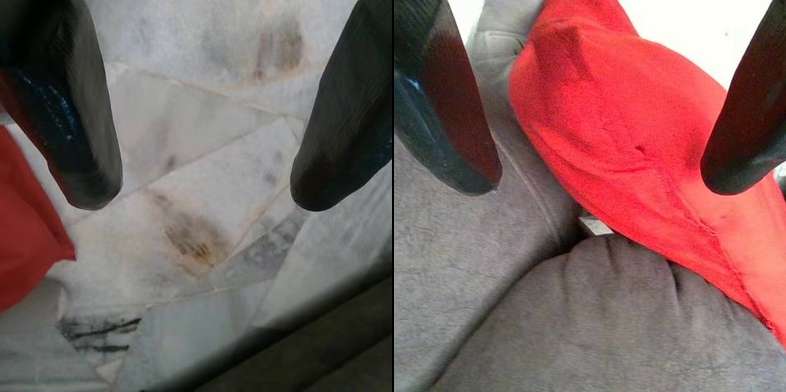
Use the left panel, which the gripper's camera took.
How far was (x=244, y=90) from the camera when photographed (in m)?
0.62

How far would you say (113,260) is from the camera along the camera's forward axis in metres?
0.65

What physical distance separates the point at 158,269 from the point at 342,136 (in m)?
0.66

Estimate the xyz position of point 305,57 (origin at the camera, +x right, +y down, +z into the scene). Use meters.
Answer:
(0.210, -0.267, 0.632)

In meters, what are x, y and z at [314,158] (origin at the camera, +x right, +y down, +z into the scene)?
(0.031, -0.010, 0.087)

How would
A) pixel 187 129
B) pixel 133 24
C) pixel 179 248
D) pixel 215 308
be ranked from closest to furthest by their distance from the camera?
1. pixel 133 24
2. pixel 187 129
3. pixel 179 248
4. pixel 215 308

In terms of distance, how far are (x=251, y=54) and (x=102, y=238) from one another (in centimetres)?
45.0

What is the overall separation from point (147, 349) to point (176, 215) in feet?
1.18

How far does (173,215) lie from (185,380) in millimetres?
487

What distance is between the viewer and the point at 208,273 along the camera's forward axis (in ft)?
2.44

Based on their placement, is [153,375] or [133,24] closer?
[133,24]

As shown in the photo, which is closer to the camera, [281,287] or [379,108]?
[379,108]

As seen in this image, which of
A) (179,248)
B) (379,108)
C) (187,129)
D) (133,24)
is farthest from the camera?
(179,248)

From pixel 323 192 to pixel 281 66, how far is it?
23.57 inches

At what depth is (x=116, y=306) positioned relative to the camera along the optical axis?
69.4 centimetres

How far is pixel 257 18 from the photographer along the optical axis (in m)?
0.58

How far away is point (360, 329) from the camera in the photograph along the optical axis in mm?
760

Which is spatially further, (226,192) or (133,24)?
(226,192)

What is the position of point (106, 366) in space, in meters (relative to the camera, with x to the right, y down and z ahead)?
(-0.213, 0.406, 0.748)

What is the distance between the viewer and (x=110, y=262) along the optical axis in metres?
0.65

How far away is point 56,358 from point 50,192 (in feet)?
1.29

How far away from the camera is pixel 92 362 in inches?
28.72

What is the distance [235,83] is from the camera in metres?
0.60
